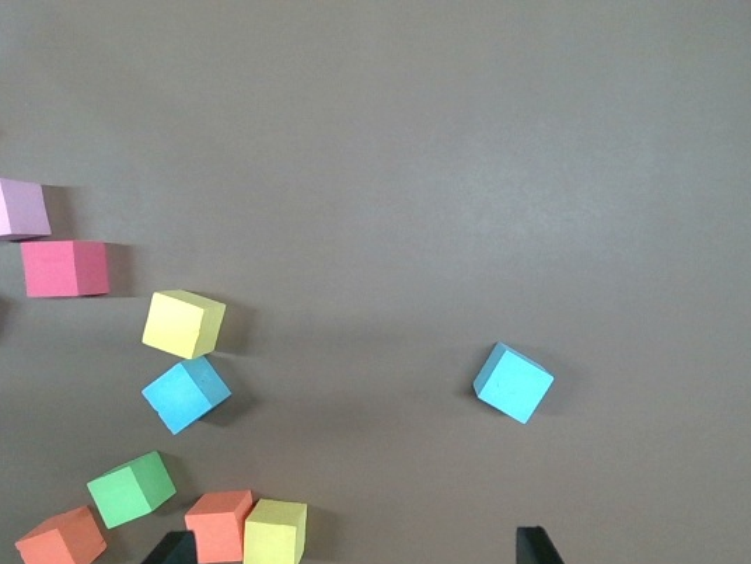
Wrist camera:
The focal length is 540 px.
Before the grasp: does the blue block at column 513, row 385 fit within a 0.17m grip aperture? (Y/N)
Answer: Y
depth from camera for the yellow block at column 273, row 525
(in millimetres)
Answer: 612mm or so.
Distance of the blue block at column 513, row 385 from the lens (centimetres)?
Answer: Somewhere near 56.5cm.
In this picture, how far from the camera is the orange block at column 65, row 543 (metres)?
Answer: The camera is 0.631m from the orange block at column 65, row 543.
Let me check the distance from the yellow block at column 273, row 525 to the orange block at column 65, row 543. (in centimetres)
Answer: It comes to 25.3cm.
